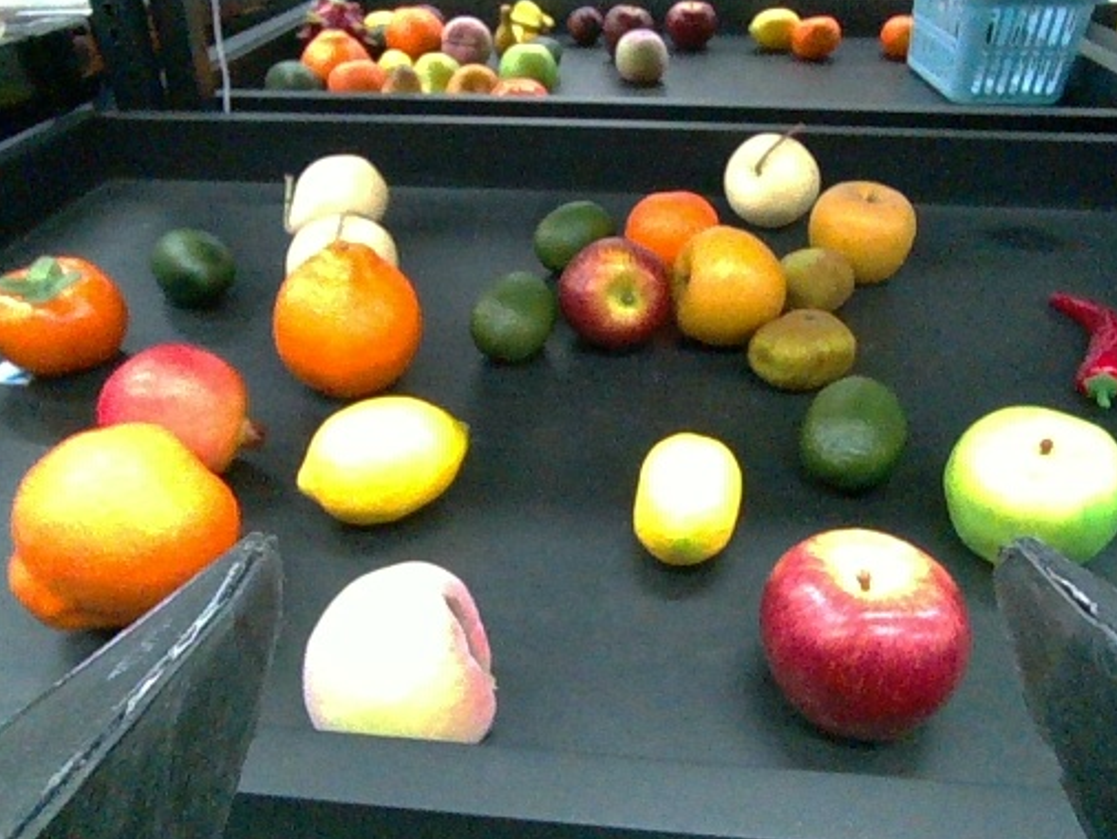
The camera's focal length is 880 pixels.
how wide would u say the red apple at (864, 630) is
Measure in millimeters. 81 millimeters
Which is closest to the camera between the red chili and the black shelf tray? the black shelf tray
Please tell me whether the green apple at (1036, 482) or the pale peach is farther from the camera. the green apple
